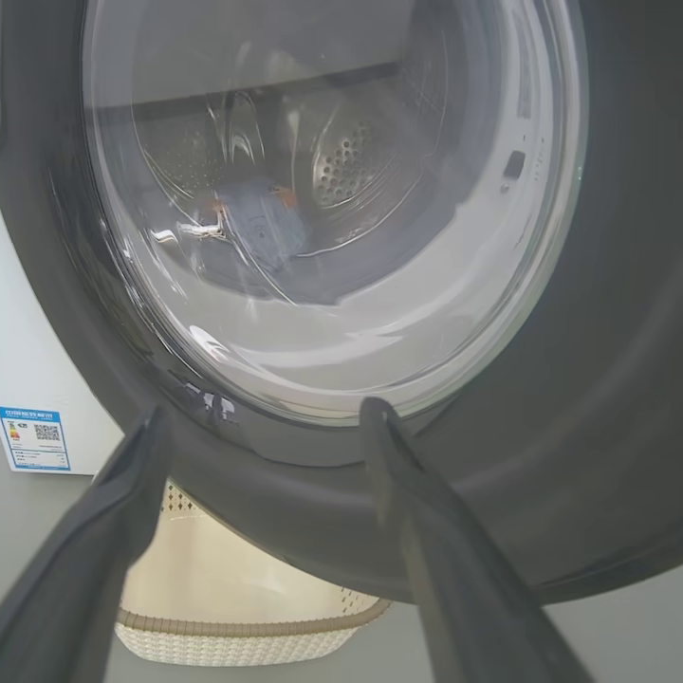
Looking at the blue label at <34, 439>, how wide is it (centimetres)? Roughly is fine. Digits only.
7
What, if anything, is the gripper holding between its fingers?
Nothing between its fingers
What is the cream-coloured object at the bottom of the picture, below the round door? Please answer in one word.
Basket
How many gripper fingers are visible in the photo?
There are two gripper fingers visible.
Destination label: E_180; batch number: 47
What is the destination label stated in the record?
The stated destination label is E_180.
